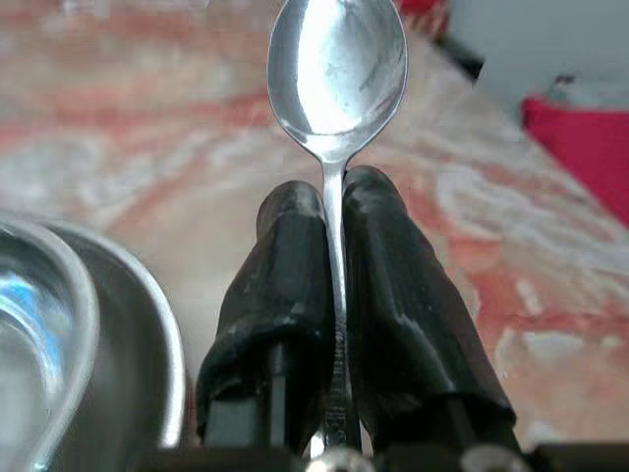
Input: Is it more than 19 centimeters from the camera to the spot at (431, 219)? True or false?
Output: True.
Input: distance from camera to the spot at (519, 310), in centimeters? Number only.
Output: 21.1
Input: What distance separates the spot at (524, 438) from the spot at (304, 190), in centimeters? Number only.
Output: 14.8
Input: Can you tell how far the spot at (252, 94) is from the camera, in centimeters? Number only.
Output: 36.5
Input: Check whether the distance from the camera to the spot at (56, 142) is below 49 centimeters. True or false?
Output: True.
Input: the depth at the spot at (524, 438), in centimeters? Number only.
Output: 16.2
